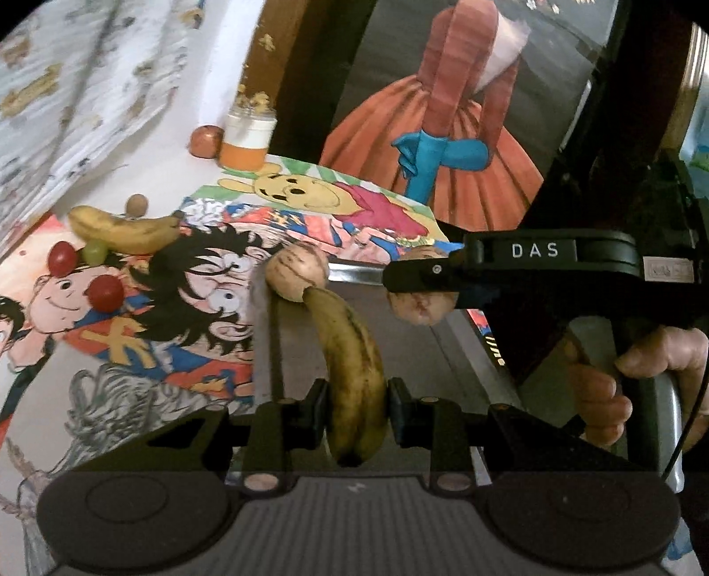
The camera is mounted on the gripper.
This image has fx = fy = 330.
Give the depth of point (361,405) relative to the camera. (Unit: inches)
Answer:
Its depth is about 4.9 in.
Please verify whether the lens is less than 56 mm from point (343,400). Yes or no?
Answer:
No.
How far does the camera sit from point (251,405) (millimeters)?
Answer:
Looks like 189 mm.
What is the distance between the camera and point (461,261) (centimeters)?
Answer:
It's about 16.2 cm away.
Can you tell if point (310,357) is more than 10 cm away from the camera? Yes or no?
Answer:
Yes.
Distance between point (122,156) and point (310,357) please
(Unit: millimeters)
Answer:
Close to 380 mm.
